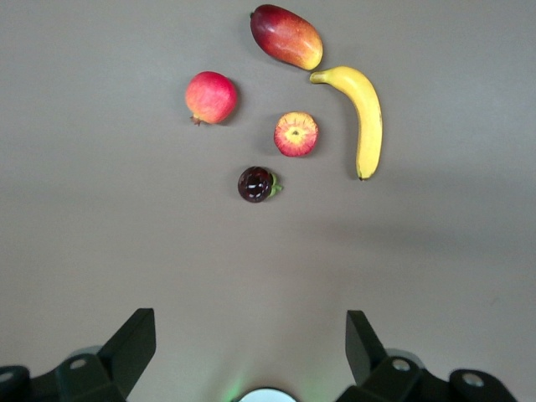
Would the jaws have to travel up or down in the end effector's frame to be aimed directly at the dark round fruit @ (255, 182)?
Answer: You'd move up.
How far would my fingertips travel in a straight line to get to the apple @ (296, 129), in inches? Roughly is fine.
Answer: Close to 15 in.
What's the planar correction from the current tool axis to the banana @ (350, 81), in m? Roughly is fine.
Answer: Go 0.13 m to the right and 0.22 m up.
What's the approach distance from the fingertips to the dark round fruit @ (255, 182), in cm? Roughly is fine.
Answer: 37 cm more.
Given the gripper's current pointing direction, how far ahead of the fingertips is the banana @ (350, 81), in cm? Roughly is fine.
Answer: 35 cm in the pointing direction.
